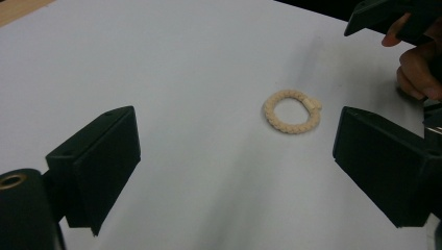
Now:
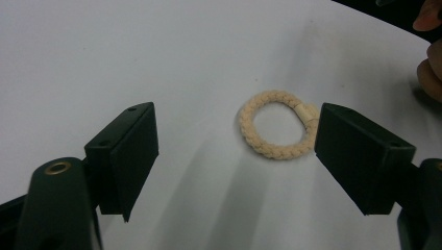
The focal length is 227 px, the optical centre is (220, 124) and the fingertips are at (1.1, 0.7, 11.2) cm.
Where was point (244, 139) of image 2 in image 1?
[268, 120]
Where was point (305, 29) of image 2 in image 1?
[313, 44]
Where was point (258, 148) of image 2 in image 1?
[276, 126]
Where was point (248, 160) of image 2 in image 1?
[270, 134]
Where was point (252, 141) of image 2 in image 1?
[273, 121]
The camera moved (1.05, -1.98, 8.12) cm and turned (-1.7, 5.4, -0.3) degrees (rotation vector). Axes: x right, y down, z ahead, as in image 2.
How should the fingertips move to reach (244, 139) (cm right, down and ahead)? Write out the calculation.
Match in image 1: (268, 120)
Lens distortion: small
Corrected for the turn = (268, 120) rotated by (1.7, -5.4, 0.3) degrees = (246, 114)
Shift in y = 114 - 139 = -25 px
Pixels from centre = 114 - 124 = -10 px
Depth = (focal length * move down - pixels from centre * move ahead) / shift = (227 * (-1.98) - (-10) * 8.12) / (-25) = (-449.46 - (-81.2)) / (-25) = -368.26 / (-25) = 14.7 cm
Right of the camera = (x - centre x) * depth / focal length = (244 - 220) * 14.7 / 227 = 1.6 cm
Down from the camera = (y - centre y) * depth / focal length = (139 - 124) * 14.7 / 227 = 1.0 cm
From the fingertips = (right, down, depth) - fingertips = (1.6, 1.0, 14.7) - (1.1, 0.7, 11.2) = (0.5, 0.3, 3.5) cm
Between the fingers? no
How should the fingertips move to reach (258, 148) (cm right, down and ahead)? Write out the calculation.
Match in image 1: (276, 126)
Lens distortion: small
Corrected for the turn = (276, 126) rotated by (1.7, -5.4, 0.3) degrees = (254, 120)
Shift in y = 120 - 148 = -28 px
Pixels from centre = 120 - 124 = -4 px
Depth = (focal length * move down - pixels from centre * move ahead) / shift = (227 * (-1.98) - (-4) * 8.12) / (-28) = (-449.46 - (-32.48)) / (-28) = -416.98 / (-28) = 14.9 cm
Right of the camera = (x - centre x) * depth / focal length = (258 - 220) * 14.9 / 227 = 2.5 cm
Down from the camera = (y - centre y) * depth / focal length = (148 - 124) * 14.9 / 227 = 1.6 cm
From the fingertips = (right, down, depth) - fingertips = (2.5, 1.6, 14.9) - (1.1, 0.7, 11.2) = (1.4, 0.9, 3.7) cm
Between the fingers? no
